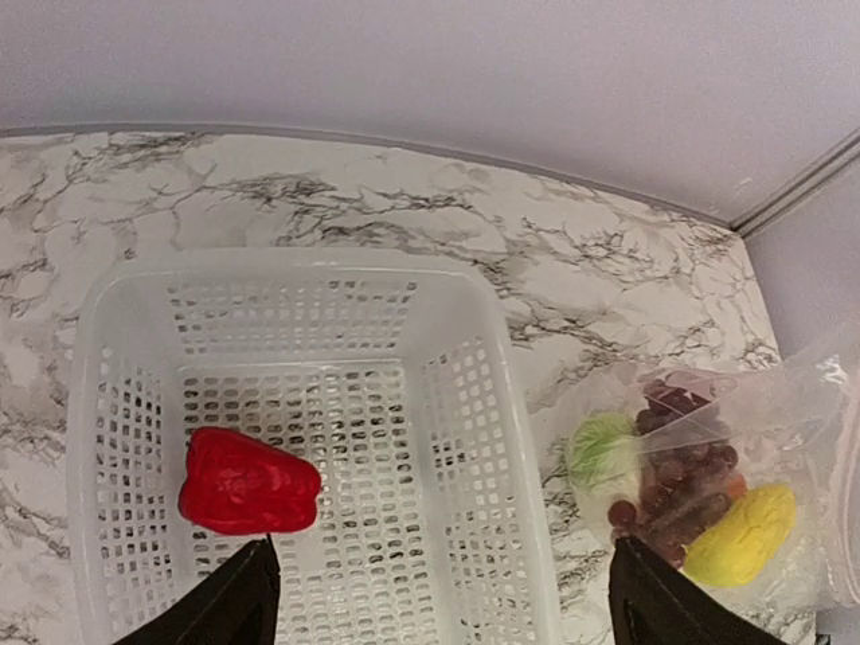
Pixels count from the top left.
In terms of distance from the viewer, the white perforated basket at (354,359) is, compared with the red bell pepper, farther.
Decreasing the gripper's distance from the red bell pepper requires a lateral move to the left.
The gripper lines up with the white perforated basket at (354,359) by moving to the left.
The answer for where the white perforated basket at (354,359) is vertically in the image relative to the red bell pepper is up.
